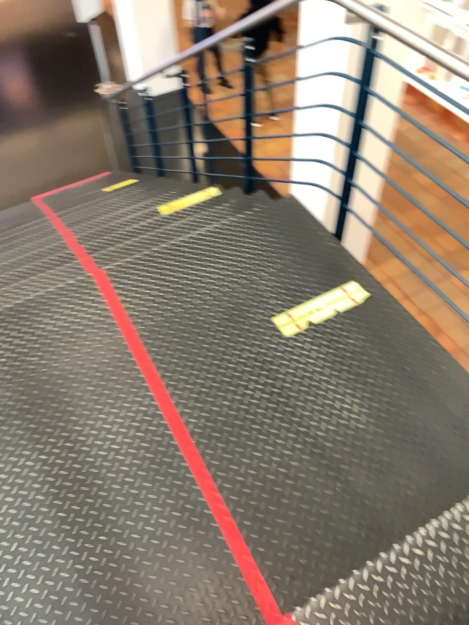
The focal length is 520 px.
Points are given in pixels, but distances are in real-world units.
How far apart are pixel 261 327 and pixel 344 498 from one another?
28.2 inches

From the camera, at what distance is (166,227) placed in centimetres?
275

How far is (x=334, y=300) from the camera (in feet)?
6.98

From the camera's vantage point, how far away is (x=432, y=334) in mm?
1990

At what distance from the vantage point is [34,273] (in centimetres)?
285

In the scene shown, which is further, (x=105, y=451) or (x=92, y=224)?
(x=92, y=224)

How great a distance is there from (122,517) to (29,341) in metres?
0.84

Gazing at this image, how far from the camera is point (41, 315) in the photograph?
7.23 feet

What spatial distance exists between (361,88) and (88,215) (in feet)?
7.45

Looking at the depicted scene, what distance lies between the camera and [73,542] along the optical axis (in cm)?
158

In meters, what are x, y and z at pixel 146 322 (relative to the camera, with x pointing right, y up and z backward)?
(-0.35, -0.07, -2.10)

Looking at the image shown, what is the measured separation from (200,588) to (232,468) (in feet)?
1.18

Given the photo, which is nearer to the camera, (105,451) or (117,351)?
(105,451)

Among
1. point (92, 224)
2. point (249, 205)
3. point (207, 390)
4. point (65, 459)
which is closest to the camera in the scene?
point (65, 459)

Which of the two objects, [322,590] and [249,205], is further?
[249,205]

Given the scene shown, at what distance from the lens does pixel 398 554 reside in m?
1.38

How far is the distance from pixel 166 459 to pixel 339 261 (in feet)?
3.61

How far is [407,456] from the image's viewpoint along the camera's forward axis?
1.70 m

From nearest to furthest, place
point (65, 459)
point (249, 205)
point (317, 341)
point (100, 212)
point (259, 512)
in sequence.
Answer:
point (259, 512)
point (65, 459)
point (317, 341)
point (249, 205)
point (100, 212)

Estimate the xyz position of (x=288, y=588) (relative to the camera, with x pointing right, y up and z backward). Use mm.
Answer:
(155, -797, -1472)

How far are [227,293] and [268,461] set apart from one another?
2.45 feet

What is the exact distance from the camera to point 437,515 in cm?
150

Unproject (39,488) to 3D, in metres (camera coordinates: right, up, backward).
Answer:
(-0.63, -0.59, -1.68)
